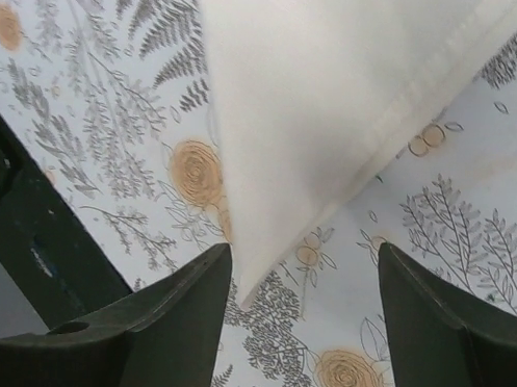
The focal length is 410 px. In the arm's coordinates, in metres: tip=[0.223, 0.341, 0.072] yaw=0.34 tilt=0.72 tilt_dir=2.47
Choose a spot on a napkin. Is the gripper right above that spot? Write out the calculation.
Napkin: at (340, 47)
Spot straight below the gripper: (356, 208)
Offset right in the image ≈ -0.009 m
Offset up in the image ≈ 0.075 m
Image right, in the arm's axes = (cos(yaw), sin(yaw)) = (cos(0.34), sin(0.34)) = (0.943, 0.333)
Image up, in the arm's axes = (-sin(yaw), cos(yaw)) = (-0.333, 0.943)
Move = offset right × image right + offset up × image up = -0.009 × (0.943, 0.333) + 0.075 × (-0.333, 0.943) = (-0.033, 0.068) m
New position = tip + move = (0.223, 0.341) + (-0.033, 0.068) = (0.190, 0.409) m
Distance to move = √((-0.033)² + 0.068²) = 0.076 m
Lined up (within 0.02 m)? 0.076 ≥ 0.02, so no
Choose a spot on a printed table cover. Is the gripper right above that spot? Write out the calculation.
Printed table cover: at (511, 196)
Spot straight below the gripper: (356, 208)
Offset right in the image ≈ 0.068 m
Offset up in the image ≈ 0.014 m
Image right, in the arm's axes = (cos(yaw), sin(yaw)) = (cos(0.34), sin(0.34)) = (0.943, 0.333)
Image up, in the arm's axes = (-sin(yaw), cos(yaw)) = (-0.333, 0.943)
Move = offset right × image right + offset up × image up = 0.068 × (0.943, 0.333) + 0.014 × (-0.333, 0.943) = (0.059, 0.036) m
New position = tip + move = (0.223, 0.341) + (0.059, 0.036) = (0.282, 0.377) m
Distance to move = √(0.059² + 0.036²) = 0.069 m
Lined up (within 0.02 m)? 0.069 ≥ 0.02, so no
